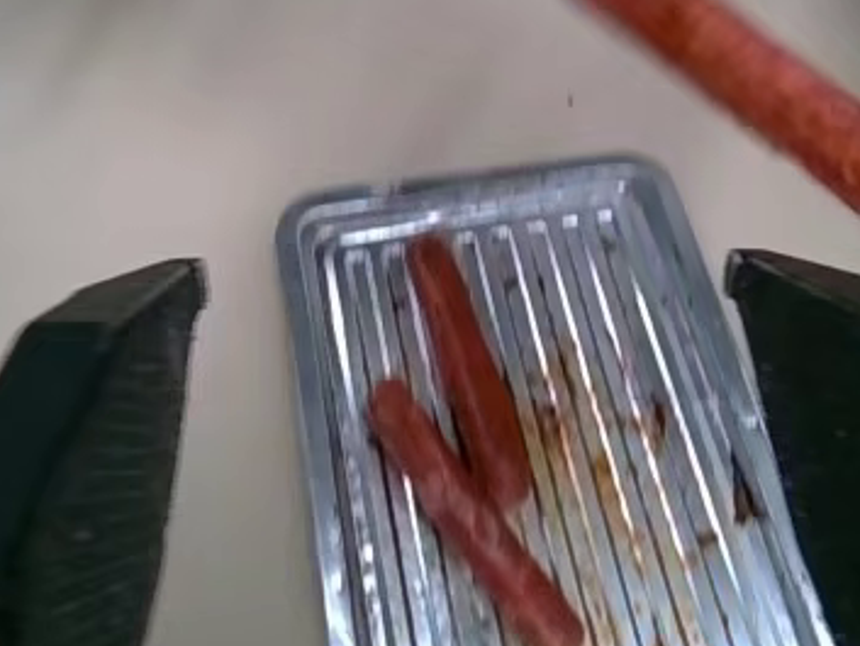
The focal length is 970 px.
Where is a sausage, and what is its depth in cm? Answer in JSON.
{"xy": [471, 527], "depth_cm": 26.5}
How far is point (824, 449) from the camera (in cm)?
8.1
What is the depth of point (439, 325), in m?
0.300
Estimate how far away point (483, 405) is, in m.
0.284
